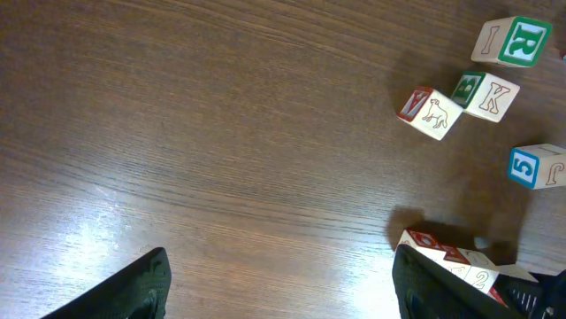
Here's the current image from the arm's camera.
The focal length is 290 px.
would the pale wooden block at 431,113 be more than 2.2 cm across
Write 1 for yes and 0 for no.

1

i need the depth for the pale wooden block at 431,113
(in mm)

Estimated at 220 mm.

